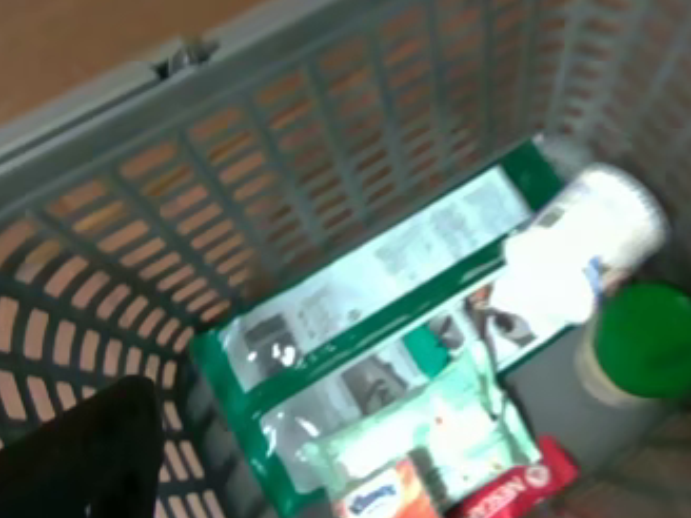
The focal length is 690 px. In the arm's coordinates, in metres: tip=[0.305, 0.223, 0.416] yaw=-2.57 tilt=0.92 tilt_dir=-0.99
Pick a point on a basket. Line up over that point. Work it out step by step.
Basket: pixel (586, 15)
Where the gripper would land: (435, 487)
Offset right in the picture ≈ 0.092 m
Offset up in the picture ≈ 0.265 m
Picture right, in the arm's axes = (cos(yaw), sin(yaw)) = (cos(-2.57), sin(-2.57)) = (-0.841, -0.541)
Picture up, in the arm's axes = (-sin(yaw), cos(yaw)) = (0.541, -0.841)
Move = offset right × picture right + offset up × picture up = 0.092 × (-0.841, -0.541) + 0.265 × (0.541, -0.841) = (0.066, -0.273) m
Goal = tip + move = (0.305, 0.223) + (0.066, -0.273) = (0.371, -0.050) m
Distance to move = √(0.066² + (-0.273)²) = 0.281 m
Lined up before the move (within 0.02 m)? 0.281 ≥ 0.02, so no
